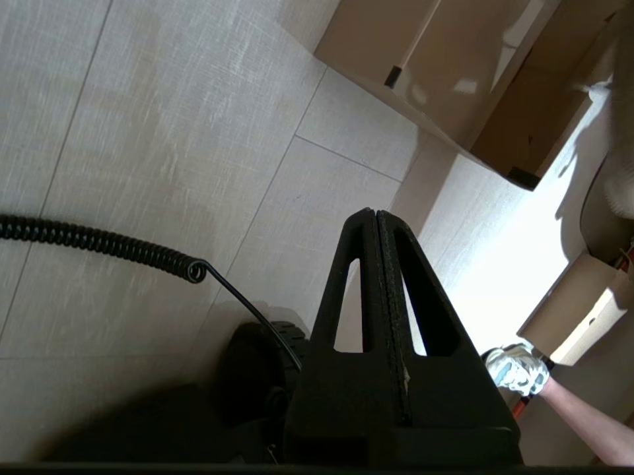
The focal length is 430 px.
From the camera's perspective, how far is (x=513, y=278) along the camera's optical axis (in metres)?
0.931

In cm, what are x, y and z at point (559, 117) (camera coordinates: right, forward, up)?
(31.4, 53.8, 15.6)

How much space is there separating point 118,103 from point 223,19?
0.377 ft

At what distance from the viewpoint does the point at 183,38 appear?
36.7 centimetres

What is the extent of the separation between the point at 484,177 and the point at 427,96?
0.735ft

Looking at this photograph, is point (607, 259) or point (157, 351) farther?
point (607, 259)

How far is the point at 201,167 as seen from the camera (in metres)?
0.433

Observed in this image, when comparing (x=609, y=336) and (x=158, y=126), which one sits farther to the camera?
(x=609, y=336)

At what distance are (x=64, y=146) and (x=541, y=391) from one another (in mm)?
1149

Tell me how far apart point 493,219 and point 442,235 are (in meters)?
0.132

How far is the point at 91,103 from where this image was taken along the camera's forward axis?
0.356 metres

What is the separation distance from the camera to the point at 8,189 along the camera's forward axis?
357 mm

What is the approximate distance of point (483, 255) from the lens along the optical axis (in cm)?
81.6

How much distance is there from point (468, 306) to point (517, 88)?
465 mm

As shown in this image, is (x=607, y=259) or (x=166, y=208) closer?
(x=166, y=208)

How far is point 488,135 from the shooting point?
1.993 ft

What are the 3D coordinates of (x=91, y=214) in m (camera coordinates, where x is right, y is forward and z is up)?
(-0.205, 0.400, 0.021)

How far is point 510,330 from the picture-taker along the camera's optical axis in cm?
106.9

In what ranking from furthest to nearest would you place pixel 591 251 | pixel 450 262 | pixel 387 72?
pixel 591 251
pixel 450 262
pixel 387 72

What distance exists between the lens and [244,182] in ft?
1.528

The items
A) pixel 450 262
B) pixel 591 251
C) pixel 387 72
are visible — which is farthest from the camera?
pixel 591 251

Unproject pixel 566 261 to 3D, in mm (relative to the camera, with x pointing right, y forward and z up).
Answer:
(630, 1041, -60)

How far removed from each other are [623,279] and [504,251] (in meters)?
0.406
